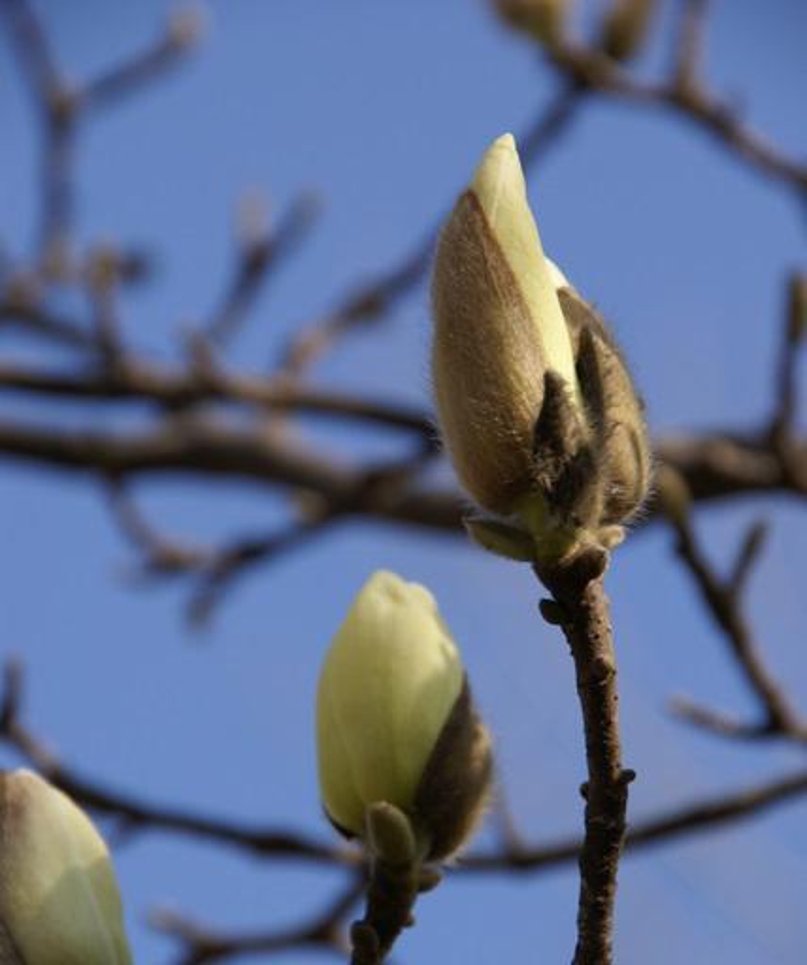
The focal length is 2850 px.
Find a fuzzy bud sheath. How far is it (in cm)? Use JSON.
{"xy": [530, 379], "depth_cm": 38.2}
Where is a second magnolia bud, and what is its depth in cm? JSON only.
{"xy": [400, 726], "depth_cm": 41.4}
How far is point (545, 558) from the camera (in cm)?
38.7
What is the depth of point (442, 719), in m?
0.415
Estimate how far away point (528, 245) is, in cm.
38.7
